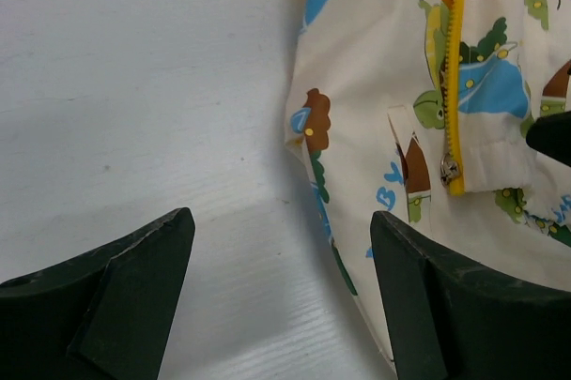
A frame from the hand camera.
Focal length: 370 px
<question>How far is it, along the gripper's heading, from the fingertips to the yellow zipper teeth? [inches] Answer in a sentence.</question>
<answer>The approach depth from the fingertips to the yellow zipper teeth is about 4.8in.</answer>
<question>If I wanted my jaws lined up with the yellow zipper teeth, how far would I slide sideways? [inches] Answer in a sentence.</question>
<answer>Measured sideways from the fingers, the position of the yellow zipper teeth is 3.8in right.</answer>
